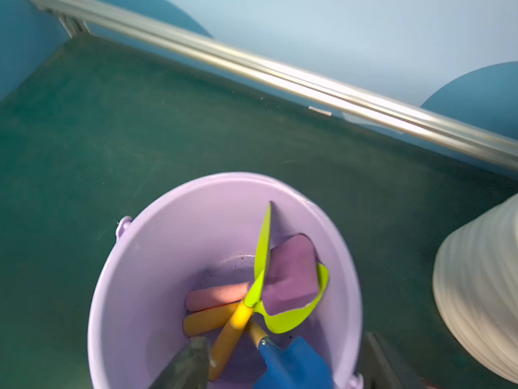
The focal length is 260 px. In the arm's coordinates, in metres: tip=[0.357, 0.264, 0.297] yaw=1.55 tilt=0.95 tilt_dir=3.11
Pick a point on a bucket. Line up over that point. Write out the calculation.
Bucket: at (187, 245)
Where the gripper would land: (270, 353)
Offset right in the image ≈ -0.095 m
Offset up in the image ≈ 0.099 m
Image right, in the arm's axes = (cos(yaw), sin(yaw)) = (cos(1.55), sin(1.55)) = (0.021, 1.000)
Image up, in the arm's axes = (-sin(yaw), cos(yaw)) = (-1.000, 0.021)
Move = offset right · image right + offset up · image up = -0.095 · (0.021, 1.000) + 0.099 · (-1.000, 0.021) = (-0.101, -0.093) m
Target = tip + move = (0.357, 0.264) + (-0.101, -0.093) = (0.256, 0.171) m
Distance to move = √((-0.101)² + (-0.093)²) = 0.137 m
Lined up already (within 0.02 m)? 0.137 ≥ 0.02, so no
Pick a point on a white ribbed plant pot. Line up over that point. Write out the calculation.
White ribbed plant pot: at (500, 316)
Where the gripper would land: (270, 353)
Offset right in the image ≈ 0.234 m
Offset up in the image ≈ 0.034 m
Image right, in the arm's axes = (cos(yaw), sin(yaw)) = (cos(1.55), sin(1.55)) = (0.021, 1.000)
Image up, in the arm's axes = (-sin(yaw), cos(yaw)) = (-1.000, 0.021)
Move = offset right · image right + offset up · image up = 0.234 · (0.021, 1.000) + 0.034 · (-1.000, 0.021) = (-0.029, 0.235) m
Target = tip + move = (0.357, 0.264) + (-0.029, 0.235) = (0.328, 0.499) m
Distance to move = √((-0.029)² + 0.235²) = 0.237 m
Lined up already (within 0.02 m)? 0.237 ≥ 0.02, so no
